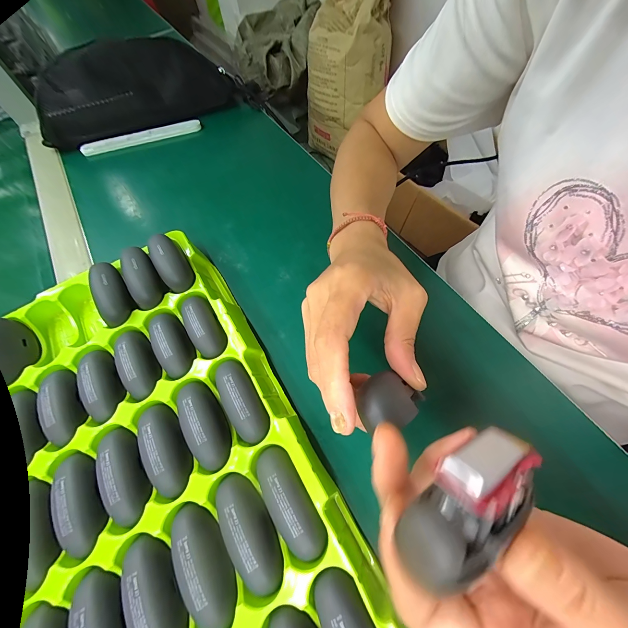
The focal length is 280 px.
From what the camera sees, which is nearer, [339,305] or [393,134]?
[339,305]

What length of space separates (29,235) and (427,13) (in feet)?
4.368

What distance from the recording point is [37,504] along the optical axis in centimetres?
19.1

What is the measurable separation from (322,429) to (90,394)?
0.179 meters

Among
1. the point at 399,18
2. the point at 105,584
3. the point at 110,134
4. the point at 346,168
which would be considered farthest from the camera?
the point at 399,18

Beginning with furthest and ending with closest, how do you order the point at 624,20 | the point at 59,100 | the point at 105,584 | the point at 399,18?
the point at 399,18
the point at 59,100
the point at 105,584
the point at 624,20

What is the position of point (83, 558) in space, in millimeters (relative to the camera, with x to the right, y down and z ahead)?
(-144, 153, 174)

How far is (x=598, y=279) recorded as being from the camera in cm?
21.1

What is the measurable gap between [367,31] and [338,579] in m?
1.229

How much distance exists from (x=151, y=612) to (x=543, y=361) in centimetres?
37.7

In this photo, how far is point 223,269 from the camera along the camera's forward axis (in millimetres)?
300

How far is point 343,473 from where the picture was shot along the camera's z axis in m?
0.205

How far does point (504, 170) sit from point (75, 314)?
1.350ft

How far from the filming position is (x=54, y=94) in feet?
1.222

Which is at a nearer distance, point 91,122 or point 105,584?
point 105,584

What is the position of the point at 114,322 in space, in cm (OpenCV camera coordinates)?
(-17.6, 0.7, 24.5)

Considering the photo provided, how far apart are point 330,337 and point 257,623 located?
0.534 ft

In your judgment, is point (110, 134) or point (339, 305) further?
point (110, 134)

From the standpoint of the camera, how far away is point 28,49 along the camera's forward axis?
448mm

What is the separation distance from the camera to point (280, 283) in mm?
290

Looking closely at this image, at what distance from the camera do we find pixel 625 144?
166 mm

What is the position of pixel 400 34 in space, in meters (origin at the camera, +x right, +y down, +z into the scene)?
(0.286, -0.929, 0.926)

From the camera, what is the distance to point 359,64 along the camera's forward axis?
90.8cm
